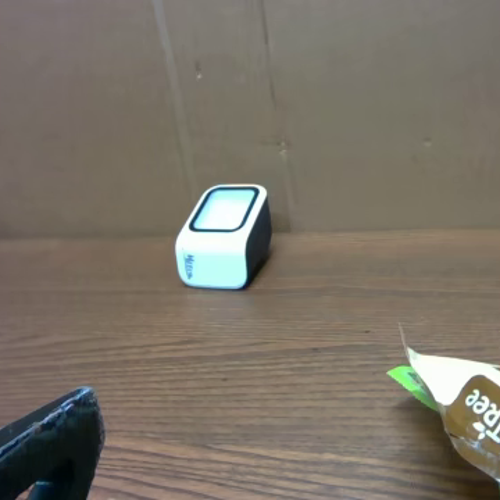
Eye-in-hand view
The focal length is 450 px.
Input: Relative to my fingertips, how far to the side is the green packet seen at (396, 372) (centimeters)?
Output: 6cm right, approximately.
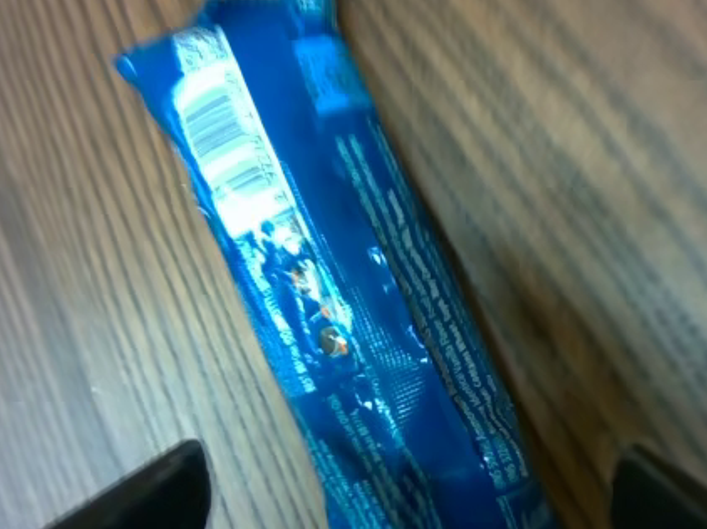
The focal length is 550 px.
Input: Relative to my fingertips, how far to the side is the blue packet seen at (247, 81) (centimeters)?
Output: 3cm left, approximately.
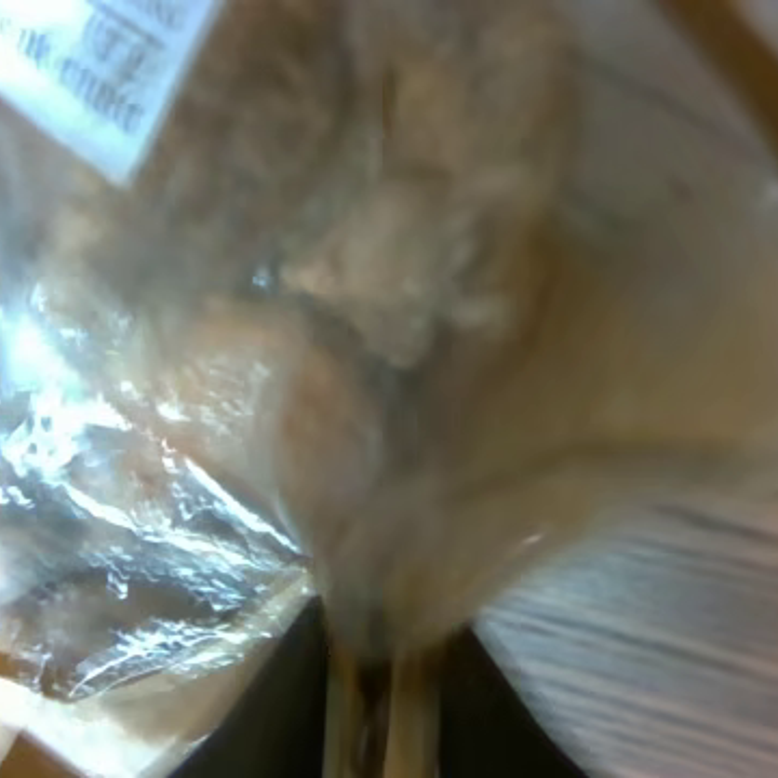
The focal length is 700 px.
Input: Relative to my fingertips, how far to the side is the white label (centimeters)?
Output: 4cm left, approximately.
